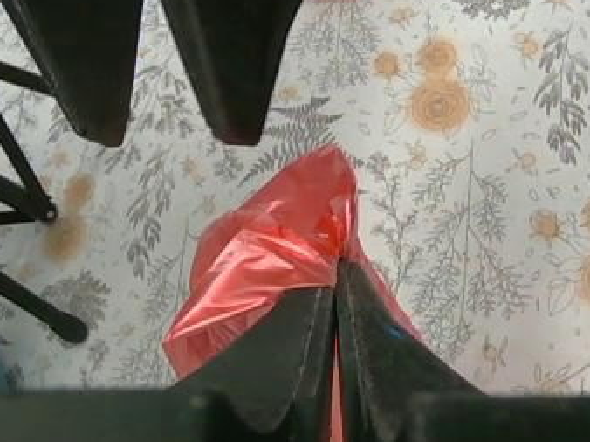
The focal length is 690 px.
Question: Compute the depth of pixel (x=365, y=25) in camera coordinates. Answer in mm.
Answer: Pixel (x=365, y=25) appears at a camera distance of 536 mm.

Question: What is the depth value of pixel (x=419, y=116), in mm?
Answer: Pixel (x=419, y=116) appears at a camera distance of 494 mm.

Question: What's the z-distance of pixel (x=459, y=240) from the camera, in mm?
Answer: Looking through the camera, pixel (x=459, y=240) is about 454 mm away.

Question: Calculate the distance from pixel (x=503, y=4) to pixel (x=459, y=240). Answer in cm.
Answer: The actual distance between pixel (x=503, y=4) and pixel (x=459, y=240) is close to 18.8 cm.

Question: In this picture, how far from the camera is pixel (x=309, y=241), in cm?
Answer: The depth of pixel (x=309, y=241) is 14.3 cm.

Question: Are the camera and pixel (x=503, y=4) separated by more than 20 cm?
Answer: yes

